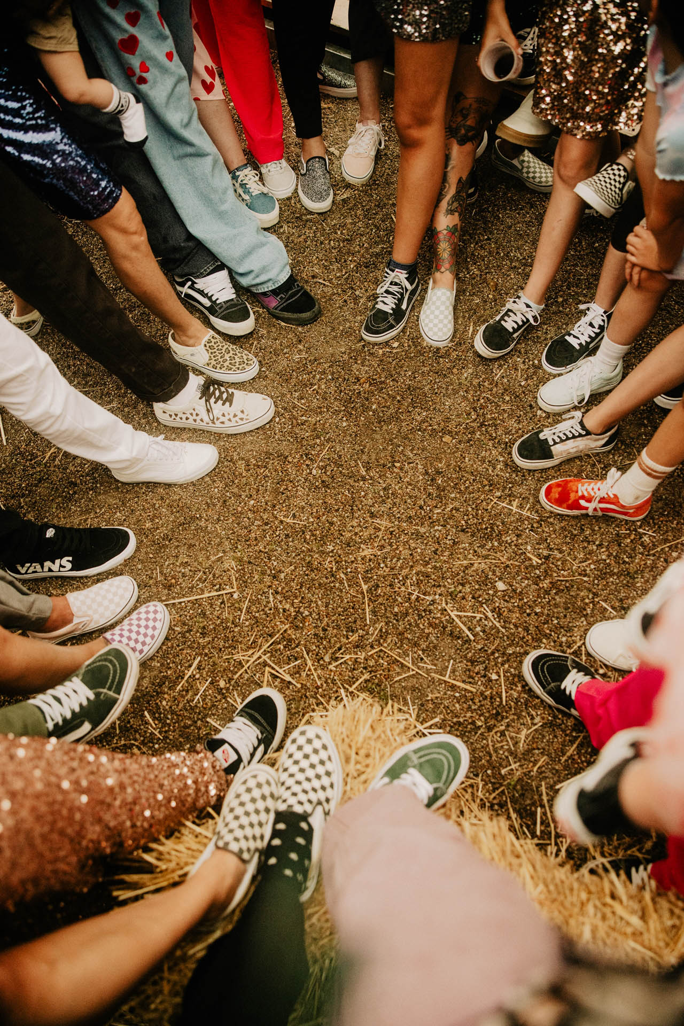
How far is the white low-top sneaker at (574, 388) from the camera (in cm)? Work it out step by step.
Edge pixels: (538, 405), (622, 361)
Physical span across the line of sight ≈ 39.7 cm
Span in the image = √((622 - 538)² + (405 - 361)²) = 95 px
Focal length ≈ 490 px
Distance from the camera = focal length × physical span / span in the image = 490 × 39.7 / 95 = 204.8 cm
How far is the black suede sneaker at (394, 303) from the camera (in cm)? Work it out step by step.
Edge pixels: (415, 264), (382, 342)
Physical span across the line of sight ≈ 40.3 cm
Span in the image = √((415 - 382)² + (342 - 264)²) = 85 px
Distance from the camera = focal length × physical span / span in the image = 490 × 40.3 / 85 = 232.3 cm
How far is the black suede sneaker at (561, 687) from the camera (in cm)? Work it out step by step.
Edge pixels: (527, 655), (587, 681)
Physical span across the line of sight ≈ 21.5 cm
Span in the image = √((587 - 527)² + (681 - 655)²) = 65 px
Distance from the camera = focal length × physical span / span in the image = 490 × 21.5 / 65 = 162.1 cm
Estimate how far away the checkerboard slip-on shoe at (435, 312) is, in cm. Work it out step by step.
Edge pixels: (431, 277), (426, 342)
Physical span across the line of sight ≈ 30.2 cm
Span in the image = √((431 - 426)² + (342 - 277)²) = 65 px
Distance from the camera = focal length × physical span / span in the image = 490 × 30.2 / 65 = 227.7 cm
